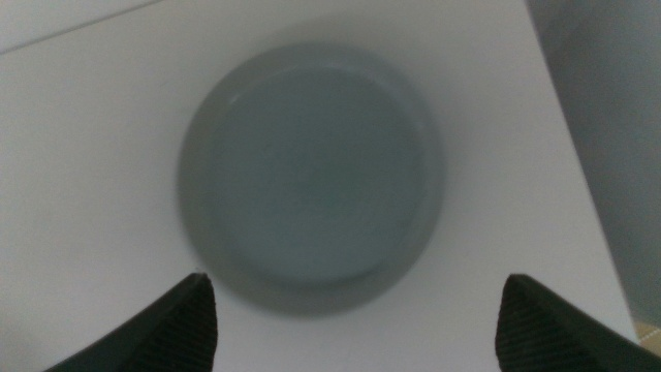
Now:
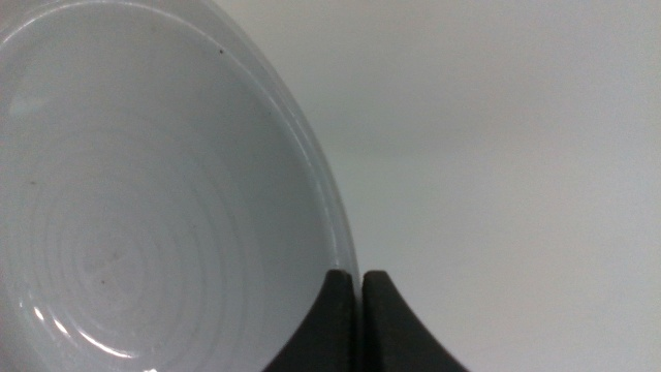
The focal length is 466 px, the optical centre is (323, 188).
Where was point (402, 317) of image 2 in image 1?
on the gripper
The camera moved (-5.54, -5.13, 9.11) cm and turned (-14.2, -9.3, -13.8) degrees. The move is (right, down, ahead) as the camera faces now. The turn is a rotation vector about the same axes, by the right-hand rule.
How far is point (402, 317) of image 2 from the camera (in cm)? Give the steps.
Match in image 1: it moves with the camera, so can't triangulate
Depth ≈ 9.2 cm
